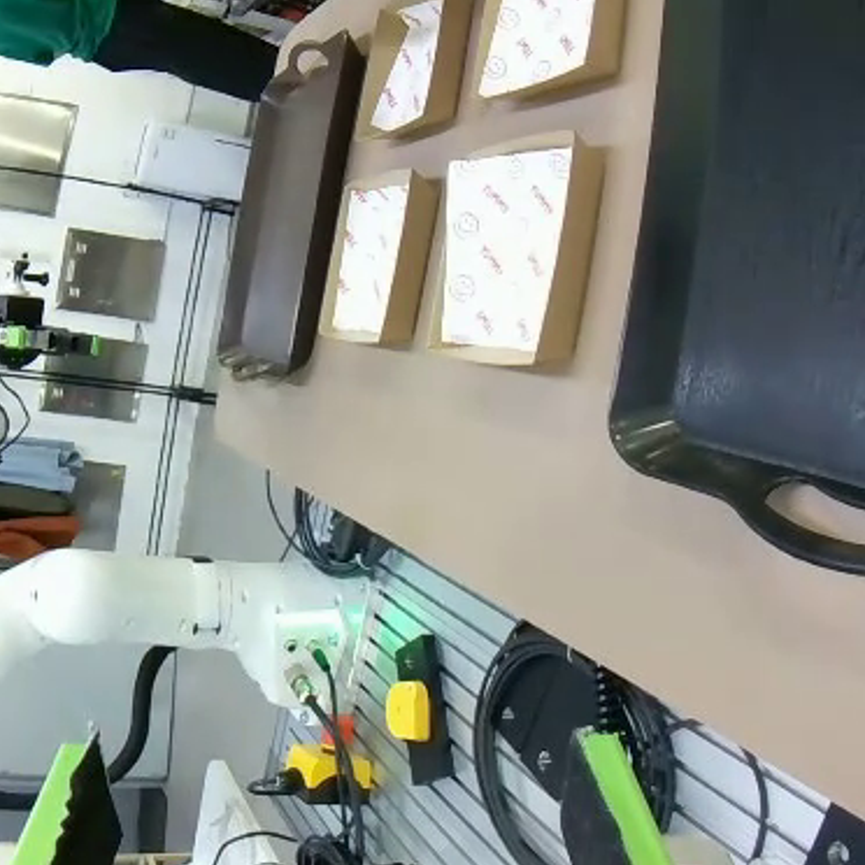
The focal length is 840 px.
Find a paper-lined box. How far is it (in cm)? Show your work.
Pixel: (387, 224)
Edge pixels: (363, 343), (396, 172)
Apparent size = √((396 - 363)² + (343 - 172)²) = 174 px
True size ≈ 14.9 cm
Depth = focal length × true size / apparent size = 840 × 14.9 / 174 = 71.9 cm
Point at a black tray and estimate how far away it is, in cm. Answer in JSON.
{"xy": [845, 310], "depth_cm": 30.1}
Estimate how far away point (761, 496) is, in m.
0.321
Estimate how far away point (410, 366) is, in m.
0.653
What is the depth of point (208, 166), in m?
3.953
